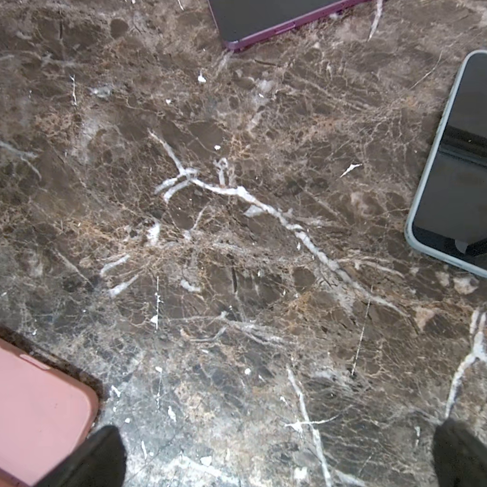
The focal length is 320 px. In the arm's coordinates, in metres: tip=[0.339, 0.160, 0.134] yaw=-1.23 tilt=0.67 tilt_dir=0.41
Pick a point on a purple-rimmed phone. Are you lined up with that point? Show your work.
Purple-rimmed phone: pixel (259, 4)
Where the gripper would land if lowered straight down: (286, 378)
Error right in the image ≈ -0.019 m
Error up in the image ≈ 0.270 m
Image right, in the arm's axes = (cos(yaw), sin(yaw)) = (cos(-1.23), sin(-1.23)) = (0.334, -0.942)
Image up, in the arm's axes = (-sin(yaw), cos(yaw)) = (0.942, 0.334)
Move = error right × image right + error up × image up = -0.019 × (0.334, -0.942) + 0.270 × (0.942, 0.334) = (0.248, 0.108) m
Goal = tip + move = (0.339, 0.160) + (0.248, 0.108) = (0.587, 0.268) m
Length of the move = √(0.248² + 0.108²) = 0.270 m
Lined up (within 0.02 m)? 0.270 ≥ 0.02, so no
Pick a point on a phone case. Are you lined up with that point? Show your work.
Phone case: pixel (0, 414)
Where the gripper would land if lowered straight down: (286, 378)
Error right in the image ≈ -0.195 m
Error up in the image ≈ -0.022 m
Image right, in the arm's axes = (cos(yaw), sin(yaw)) = (cos(-1.23), sin(-1.23)) = (0.334, -0.942)
Image up, in the arm's axes = (-sin(yaw), cos(yaw)) = (0.942, 0.334)
Move = error right × image right + error up × image up = -0.195 × (0.334, -0.942) + (-0.022) × (0.942, 0.334) = (-0.086, 0.176) m
Goal = tip + move = (0.339, 0.160) + (-0.086, 0.176) = (0.253, 0.336) m
Length of the move = √((-0.086)² + 0.176²) = 0.196 m
Lined up (within 0.02 m)? 0.196 ≥ 0.02, so no
